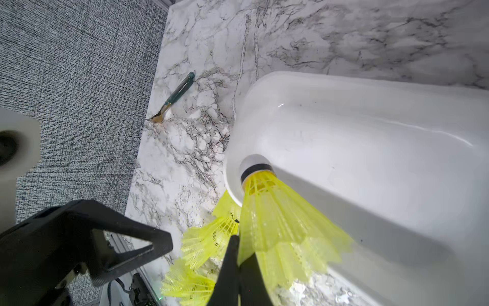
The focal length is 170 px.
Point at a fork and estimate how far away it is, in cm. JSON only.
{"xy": [175, 99], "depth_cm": 43.7}
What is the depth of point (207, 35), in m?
0.398
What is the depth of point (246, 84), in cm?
31.5
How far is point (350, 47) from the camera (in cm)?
21.9
